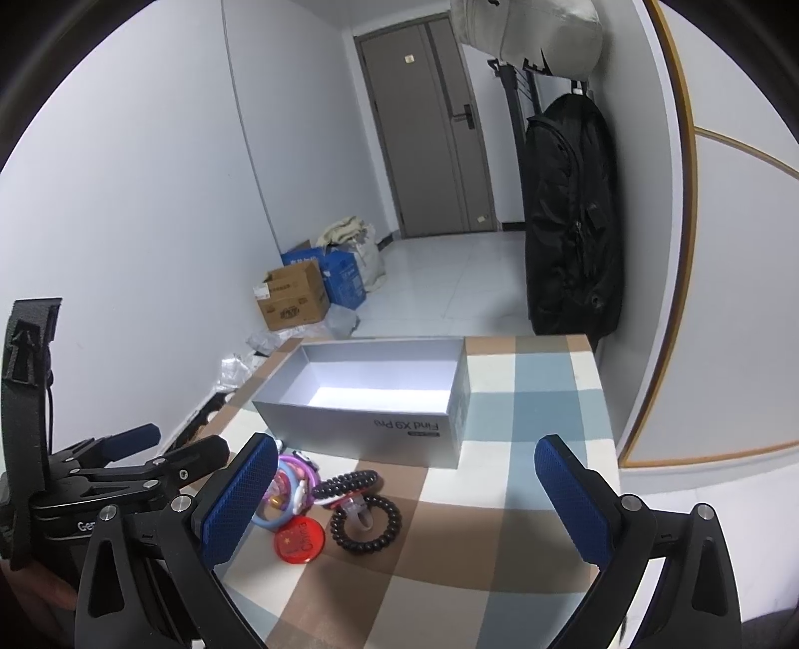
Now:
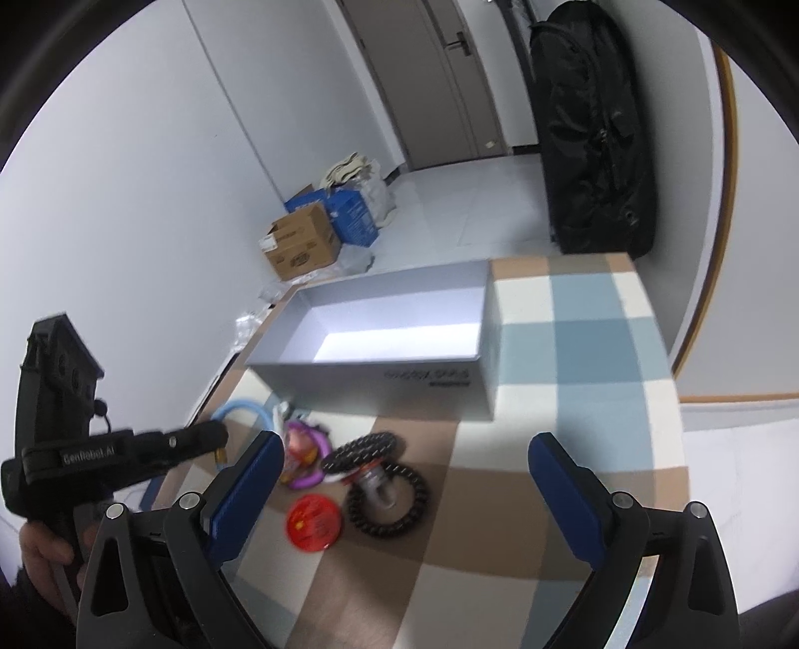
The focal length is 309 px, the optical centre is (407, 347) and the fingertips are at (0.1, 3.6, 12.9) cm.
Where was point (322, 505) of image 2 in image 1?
[308, 525]
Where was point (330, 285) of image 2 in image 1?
[327, 345]
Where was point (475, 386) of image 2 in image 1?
[444, 437]
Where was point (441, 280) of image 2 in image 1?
[422, 352]
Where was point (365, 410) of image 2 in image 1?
[350, 452]
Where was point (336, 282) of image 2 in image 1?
[333, 343]
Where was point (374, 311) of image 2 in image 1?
[363, 371]
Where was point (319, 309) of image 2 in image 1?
[316, 364]
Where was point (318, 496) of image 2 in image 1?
[305, 518]
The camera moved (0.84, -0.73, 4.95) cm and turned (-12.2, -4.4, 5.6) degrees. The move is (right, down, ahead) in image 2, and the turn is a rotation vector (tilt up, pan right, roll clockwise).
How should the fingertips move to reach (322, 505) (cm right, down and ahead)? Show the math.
Match in image 1: (308, 525)
Lens distortion: too large to triangulate
Depth by eye ~ 17.7 cm
Right of the camera ~ -5.6 cm
Down from the camera ~ 10.3 cm
From the fingertips = (right, down, depth) - fingertips = (-5.6, 10.3, 17.7) - (0.1, 3.6, 12.9) = (-5.7, 6.7, 4.8) cm
Between the fingers? no
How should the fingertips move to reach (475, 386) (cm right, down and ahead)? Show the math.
Match in image 1: (444, 437)
Lens distortion: too large to triangulate
Depth by eye ~ 16.5 cm
Right of the camera = (x - centre x) * depth / focal length = (475 - 407) * 16.5 / 309 = 3.6 cm
Down from the camera = (y - centre y) * depth / focal length = (386 - 347) * 16.5 / 309 = 2.1 cm
From the fingertips = (right, down, depth) - fingertips = (3.6, 2.1, 16.5) - (0.1, 3.6, 12.9) = (3.5, -1.5, 3.6) cm
Between the fingers? no
